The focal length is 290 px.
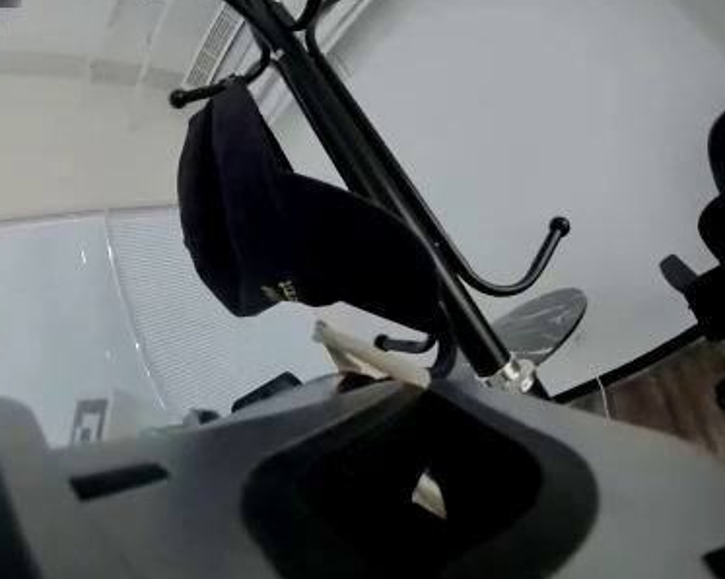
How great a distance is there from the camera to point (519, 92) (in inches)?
44.93

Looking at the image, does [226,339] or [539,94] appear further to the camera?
[226,339]

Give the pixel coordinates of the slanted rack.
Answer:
[376, 197]

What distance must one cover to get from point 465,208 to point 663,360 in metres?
1.371

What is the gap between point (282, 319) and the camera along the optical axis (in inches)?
77.70

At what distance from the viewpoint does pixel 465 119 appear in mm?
1364

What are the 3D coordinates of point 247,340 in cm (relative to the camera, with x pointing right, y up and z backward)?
(-68.1, -31.3, -176.0)

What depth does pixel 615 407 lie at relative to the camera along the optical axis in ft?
3.753

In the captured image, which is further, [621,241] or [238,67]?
[238,67]

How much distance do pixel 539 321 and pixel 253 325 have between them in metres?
1.573

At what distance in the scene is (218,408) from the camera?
4.861ft

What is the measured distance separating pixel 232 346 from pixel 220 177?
1.677m

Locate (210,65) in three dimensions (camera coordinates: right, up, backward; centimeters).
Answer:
(-102.3, 133.1, -145.9)

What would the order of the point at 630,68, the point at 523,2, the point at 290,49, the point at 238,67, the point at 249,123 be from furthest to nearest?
1. the point at 238,67
2. the point at 523,2
3. the point at 630,68
4. the point at 290,49
5. the point at 249,123

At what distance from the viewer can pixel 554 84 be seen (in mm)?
1021

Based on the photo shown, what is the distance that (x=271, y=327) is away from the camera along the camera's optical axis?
6.223 ft

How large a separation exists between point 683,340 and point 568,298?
2.644 feet

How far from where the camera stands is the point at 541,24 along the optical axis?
3.118 feet
